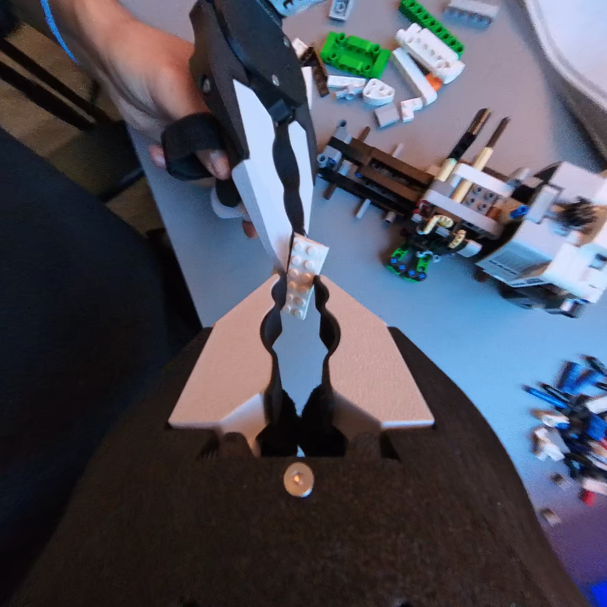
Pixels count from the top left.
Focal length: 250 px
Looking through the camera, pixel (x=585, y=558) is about 0.196 m away.
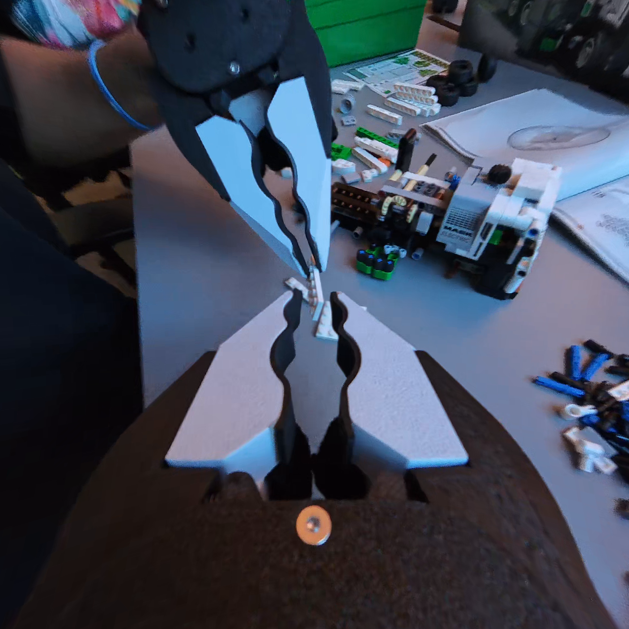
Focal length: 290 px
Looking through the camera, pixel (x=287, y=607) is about 0.040 m away.
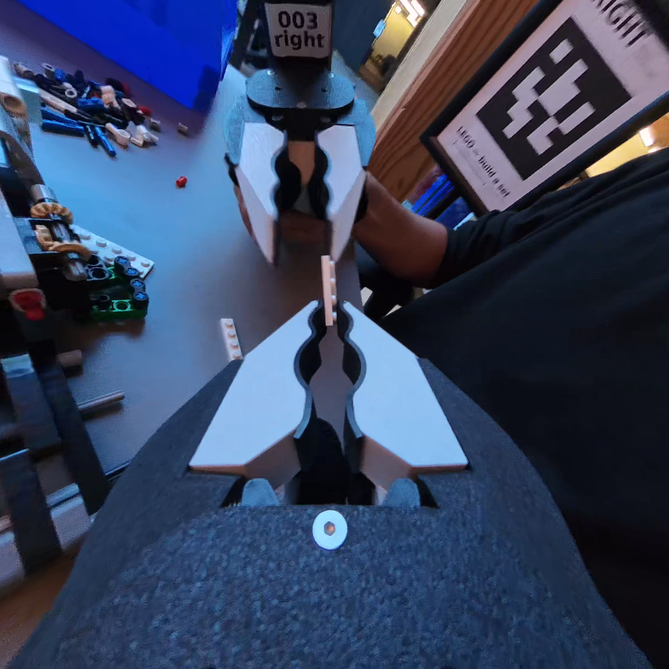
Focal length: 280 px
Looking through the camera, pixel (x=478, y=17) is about 0.526 m away.
